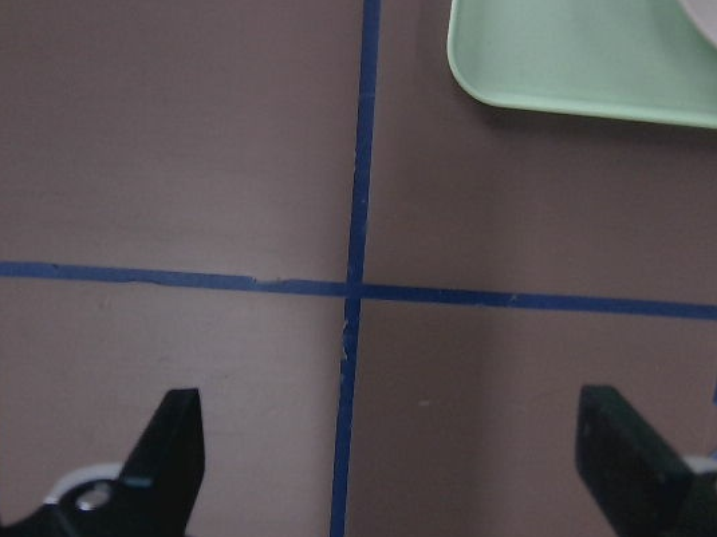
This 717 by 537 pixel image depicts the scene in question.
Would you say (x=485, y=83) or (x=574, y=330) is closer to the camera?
(x=485, y=83)

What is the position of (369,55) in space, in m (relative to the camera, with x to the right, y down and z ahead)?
(0.006, -0.124, 0.363)

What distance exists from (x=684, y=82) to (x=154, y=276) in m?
0.337

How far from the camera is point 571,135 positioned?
373mm

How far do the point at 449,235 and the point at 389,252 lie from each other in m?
0.038

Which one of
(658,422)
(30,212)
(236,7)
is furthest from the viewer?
(658,422)

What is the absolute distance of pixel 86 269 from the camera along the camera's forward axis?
38.9 cm

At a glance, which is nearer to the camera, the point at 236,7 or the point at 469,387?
the point at 236,7

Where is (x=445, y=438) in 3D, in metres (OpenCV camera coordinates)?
(0.057, 0.111, 0.412)

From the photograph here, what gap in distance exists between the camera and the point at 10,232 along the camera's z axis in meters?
0.384

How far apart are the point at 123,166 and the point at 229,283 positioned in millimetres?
95

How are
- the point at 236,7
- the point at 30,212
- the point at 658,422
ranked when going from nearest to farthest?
1. the point at 236,7
2. the point at 30,212
3. the point at 658,422

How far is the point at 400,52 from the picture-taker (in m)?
0.363

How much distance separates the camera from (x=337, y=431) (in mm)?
411

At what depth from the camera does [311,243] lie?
1.266 feet

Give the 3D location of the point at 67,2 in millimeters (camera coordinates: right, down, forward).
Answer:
(-169, -155, 356)

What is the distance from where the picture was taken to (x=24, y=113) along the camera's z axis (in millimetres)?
369

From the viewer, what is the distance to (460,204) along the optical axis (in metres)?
0.381

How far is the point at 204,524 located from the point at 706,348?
346 millimetres

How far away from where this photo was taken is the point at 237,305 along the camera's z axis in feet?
1.291

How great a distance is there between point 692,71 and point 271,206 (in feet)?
0.847

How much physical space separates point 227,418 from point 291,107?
20.2cm

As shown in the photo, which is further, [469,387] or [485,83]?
[469,387]
